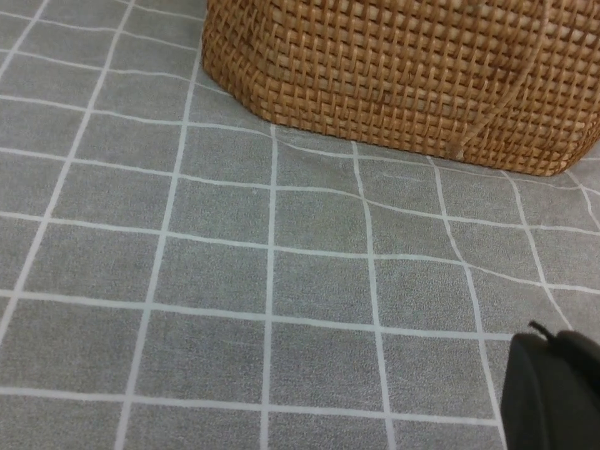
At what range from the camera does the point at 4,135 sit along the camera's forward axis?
0.283m

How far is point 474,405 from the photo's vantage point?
233 mm

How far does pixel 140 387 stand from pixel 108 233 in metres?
0.077

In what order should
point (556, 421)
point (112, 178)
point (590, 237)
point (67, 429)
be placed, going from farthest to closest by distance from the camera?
point (590, 237), point (112, 178), point (67, 429), point (556, 421)

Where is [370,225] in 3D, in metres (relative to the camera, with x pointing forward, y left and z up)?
(0.297, -0.037, 0.000)

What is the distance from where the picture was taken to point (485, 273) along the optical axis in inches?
11.49

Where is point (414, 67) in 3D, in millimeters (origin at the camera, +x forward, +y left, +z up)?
(292, -60, 82)

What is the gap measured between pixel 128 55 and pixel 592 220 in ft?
1.004

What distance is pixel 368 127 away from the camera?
1.058ft

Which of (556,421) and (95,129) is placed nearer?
(556,421)

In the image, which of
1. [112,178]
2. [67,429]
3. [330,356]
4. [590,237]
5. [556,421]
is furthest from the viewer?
[590,237]

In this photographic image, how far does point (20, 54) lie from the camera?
331mm

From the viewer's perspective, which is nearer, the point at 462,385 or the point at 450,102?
the point at 462,385

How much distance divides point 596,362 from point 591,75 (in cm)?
24.1

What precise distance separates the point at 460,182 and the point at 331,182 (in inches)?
3.38

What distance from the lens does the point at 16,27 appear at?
1.143ft

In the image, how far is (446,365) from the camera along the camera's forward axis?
0.244 m

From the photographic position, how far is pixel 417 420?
0.223 meters

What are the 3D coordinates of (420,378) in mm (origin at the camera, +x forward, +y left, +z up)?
(236, -51, -65)

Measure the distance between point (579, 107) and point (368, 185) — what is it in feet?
0.401

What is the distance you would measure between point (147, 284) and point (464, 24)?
0.193 metres

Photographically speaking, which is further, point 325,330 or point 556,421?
point 325,330

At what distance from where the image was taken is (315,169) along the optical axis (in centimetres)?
31.9
